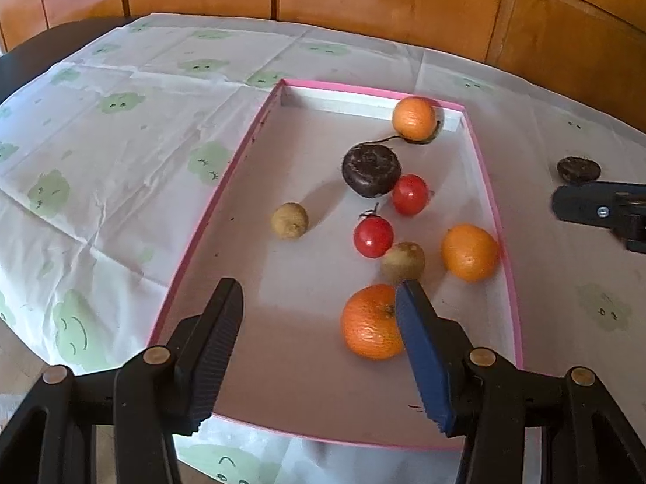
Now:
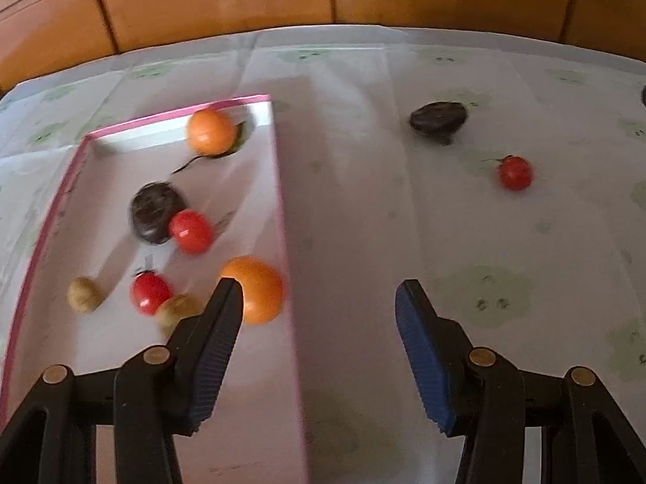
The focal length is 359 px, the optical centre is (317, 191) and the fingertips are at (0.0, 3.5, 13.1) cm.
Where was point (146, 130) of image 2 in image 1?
[344, 97]
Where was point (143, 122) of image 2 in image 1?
[343, 89]
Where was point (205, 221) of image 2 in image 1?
[426, 190]
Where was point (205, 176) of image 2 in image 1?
[406, 154]
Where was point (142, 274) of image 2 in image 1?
[369, 217]
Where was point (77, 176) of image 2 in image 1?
[268, 113]
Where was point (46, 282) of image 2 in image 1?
[229, 200]
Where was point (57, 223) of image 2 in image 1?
[249, 148]
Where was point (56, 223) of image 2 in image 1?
[248, 148]
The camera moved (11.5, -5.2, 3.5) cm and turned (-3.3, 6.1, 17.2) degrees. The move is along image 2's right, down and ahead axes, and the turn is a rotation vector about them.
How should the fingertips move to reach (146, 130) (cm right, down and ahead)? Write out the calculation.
In image 1: (344, 97)
Lens distortion: too large to triangulate
Depth: about 29.7 cm
Right of the camera: about -15.6 cm
Down from the camera: about -5.6 cm
From the fingertips = (right, down, depth) - fingertips = (-15.6, -5.6, 29.7) - (0.0, 3.5, 13.1) = (-15.6, -9.1, 16.6) cm
Is that point where the fingertips would close? no
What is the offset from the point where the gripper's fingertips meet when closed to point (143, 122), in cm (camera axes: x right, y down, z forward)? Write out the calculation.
In image 1: (343, 89)
Lens distortion: too large to triangulate
Depth: about 29.4 cm
Right of the camera: about -15.8 cm
Down from the camera: about -6.2 cm
From the fingertips = (right, down, depth) - fingertips = (-15.8, -6.2, 29.4) - (0.0, 3.5, 13.1) = (-15.8, -9.7, 16.3) cm
Is that point where the fingertips would close? no
